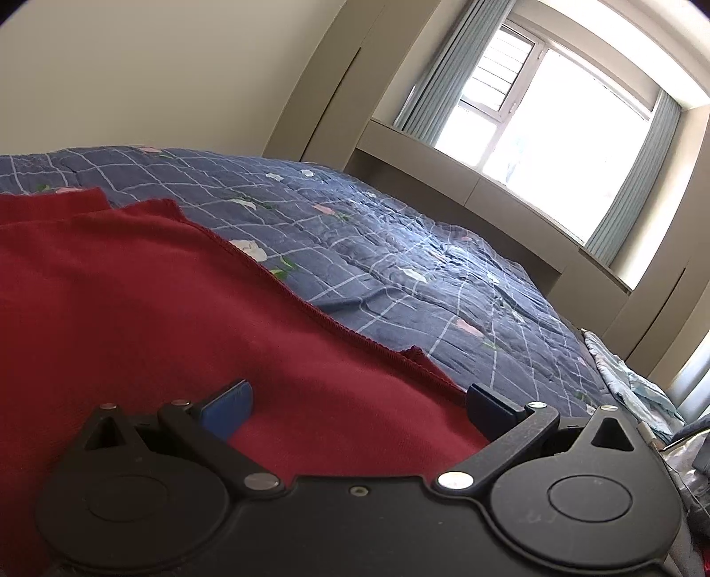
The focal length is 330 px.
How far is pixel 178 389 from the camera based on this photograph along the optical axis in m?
0.129

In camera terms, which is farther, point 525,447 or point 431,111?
point 431,111

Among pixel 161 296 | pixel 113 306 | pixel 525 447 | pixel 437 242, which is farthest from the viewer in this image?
pixel 437 242

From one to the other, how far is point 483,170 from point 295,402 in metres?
2.363

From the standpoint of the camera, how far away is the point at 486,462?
6.3cm

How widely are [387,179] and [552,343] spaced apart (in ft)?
5.227

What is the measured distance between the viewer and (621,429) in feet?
0.214

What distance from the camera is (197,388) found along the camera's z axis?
136 millimetres

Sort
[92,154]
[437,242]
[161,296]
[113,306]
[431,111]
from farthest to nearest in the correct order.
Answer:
[431,111] → [437,242] → [92,154] → [161,296] → [113,306]

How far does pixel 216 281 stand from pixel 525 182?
7.753 feet

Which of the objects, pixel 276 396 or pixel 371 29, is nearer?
pixel 276 396

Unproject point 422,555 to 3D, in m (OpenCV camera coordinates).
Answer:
(0.009, 0.037, 0.038)

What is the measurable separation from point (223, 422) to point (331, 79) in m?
2.043

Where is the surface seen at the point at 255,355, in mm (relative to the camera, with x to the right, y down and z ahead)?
(-56, 27, 173)

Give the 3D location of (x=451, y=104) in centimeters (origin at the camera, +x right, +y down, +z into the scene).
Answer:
(61.7, -133.8, 186.3)

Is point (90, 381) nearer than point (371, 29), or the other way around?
point (90, 381)

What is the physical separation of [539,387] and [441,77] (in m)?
2.210

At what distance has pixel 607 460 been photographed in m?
0.052

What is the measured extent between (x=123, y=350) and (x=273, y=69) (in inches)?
73.86

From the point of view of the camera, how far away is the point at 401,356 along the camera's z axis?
0.791 ft

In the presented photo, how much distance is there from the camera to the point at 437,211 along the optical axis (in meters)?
1.838

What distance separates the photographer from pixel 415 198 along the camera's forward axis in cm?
187.2

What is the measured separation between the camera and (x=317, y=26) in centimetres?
141.8
